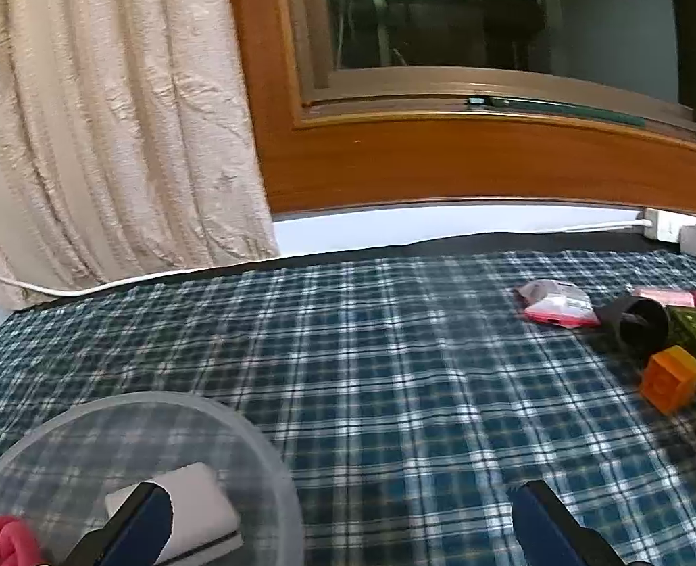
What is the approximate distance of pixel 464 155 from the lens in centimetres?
46.8

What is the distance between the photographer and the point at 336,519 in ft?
0.602

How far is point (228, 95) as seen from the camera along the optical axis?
1.306ft

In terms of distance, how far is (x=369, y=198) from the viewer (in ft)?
1.613

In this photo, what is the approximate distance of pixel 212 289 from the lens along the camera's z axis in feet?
1.484

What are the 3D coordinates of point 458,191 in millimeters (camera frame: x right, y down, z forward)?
(132, -115, 489)

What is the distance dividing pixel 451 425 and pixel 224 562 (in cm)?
15.2

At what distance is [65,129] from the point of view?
1.221ft

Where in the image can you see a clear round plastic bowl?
(276,484)

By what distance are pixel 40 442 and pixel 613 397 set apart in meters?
0.395

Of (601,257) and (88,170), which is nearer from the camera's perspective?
(88,170)

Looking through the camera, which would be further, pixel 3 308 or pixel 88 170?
pixel 3 308

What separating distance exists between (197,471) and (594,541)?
176 millimetres

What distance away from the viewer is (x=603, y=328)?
0.305m

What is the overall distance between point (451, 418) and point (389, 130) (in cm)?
33.5

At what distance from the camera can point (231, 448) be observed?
8.05 inches

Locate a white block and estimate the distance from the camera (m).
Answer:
[201, 504], 0.162 m

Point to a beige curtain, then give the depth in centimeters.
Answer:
(93, 92), 35.5 centimeters

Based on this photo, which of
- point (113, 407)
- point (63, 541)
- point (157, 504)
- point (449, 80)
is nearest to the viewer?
point (157, 504)

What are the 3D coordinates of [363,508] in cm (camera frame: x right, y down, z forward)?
(0.8, 11.3, 18.8)
